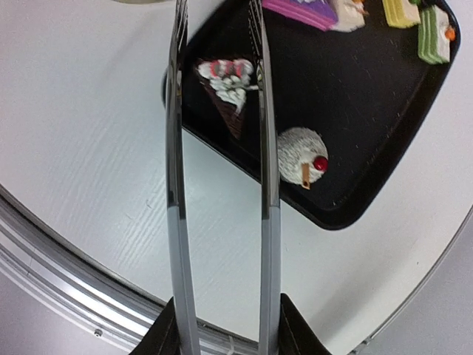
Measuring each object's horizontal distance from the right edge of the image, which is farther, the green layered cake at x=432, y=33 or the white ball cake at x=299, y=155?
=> the white ball cake
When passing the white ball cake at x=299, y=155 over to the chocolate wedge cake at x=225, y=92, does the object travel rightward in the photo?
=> no
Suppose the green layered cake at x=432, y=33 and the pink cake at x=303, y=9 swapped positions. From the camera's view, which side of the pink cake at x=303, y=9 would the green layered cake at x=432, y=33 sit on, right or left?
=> left
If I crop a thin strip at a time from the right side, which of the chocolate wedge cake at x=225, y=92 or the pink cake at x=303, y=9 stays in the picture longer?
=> the chocolate wedge cake
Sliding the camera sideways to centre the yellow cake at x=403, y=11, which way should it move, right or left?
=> right
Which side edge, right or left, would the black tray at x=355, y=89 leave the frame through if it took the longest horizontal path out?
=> left
